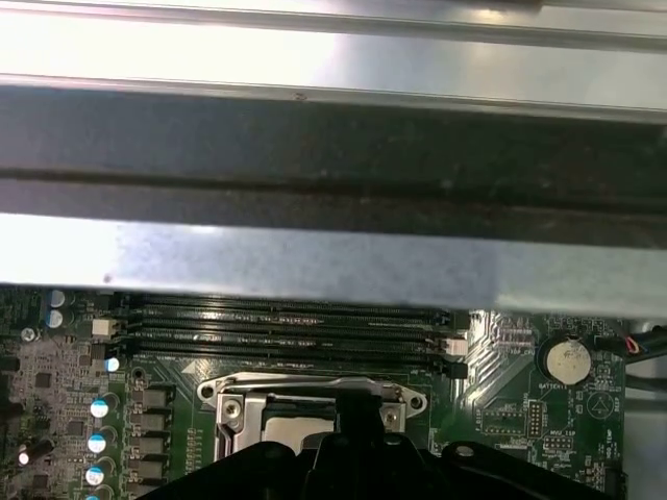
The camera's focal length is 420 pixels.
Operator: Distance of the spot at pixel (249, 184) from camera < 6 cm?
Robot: Yes.
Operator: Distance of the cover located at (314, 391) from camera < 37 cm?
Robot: Yes.
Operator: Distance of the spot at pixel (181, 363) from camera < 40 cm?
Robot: Yes.
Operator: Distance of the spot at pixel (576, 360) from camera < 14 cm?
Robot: No.
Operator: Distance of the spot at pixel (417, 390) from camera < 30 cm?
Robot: Yes.
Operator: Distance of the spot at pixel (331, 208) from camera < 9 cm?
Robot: Yes.
